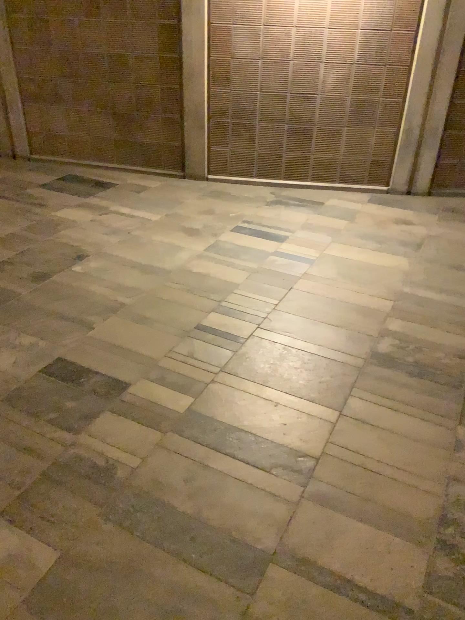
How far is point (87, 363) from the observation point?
8.22 ft

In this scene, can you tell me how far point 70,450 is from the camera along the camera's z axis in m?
2.03

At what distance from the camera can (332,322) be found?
9.43ft

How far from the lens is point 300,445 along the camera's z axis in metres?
2.08

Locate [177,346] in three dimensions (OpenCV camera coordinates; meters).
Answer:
(-0.28, 0.22, 2.65)

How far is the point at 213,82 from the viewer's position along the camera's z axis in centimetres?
450

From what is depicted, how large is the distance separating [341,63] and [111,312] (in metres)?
2.93

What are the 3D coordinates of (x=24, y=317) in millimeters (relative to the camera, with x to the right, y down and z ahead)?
(-1143, 77, 2836)

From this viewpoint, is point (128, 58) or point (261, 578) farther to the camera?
point (128, 58)

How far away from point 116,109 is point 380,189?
8.41 ft

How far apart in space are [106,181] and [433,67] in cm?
298

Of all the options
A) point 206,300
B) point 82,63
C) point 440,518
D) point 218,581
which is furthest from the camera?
point 82,63

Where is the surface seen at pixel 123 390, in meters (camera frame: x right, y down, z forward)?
(-0.49, 0.40, 2.35)

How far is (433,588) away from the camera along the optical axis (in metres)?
1.59

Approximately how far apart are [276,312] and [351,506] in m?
1.31

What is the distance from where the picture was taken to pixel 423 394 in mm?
2375

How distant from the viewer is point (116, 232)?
3852 mm

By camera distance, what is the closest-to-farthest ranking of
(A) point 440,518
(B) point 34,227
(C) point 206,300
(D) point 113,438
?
1. (A) point 440,518
2. (D) point 113,438
3. (C) point 206,300
4. (B) point 34,227

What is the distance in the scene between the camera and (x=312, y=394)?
2355 mm

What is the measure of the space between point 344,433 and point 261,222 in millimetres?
2289

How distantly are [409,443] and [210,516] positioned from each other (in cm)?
88

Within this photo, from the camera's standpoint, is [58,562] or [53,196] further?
[53,196]

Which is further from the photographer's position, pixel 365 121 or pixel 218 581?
pixel 365 121
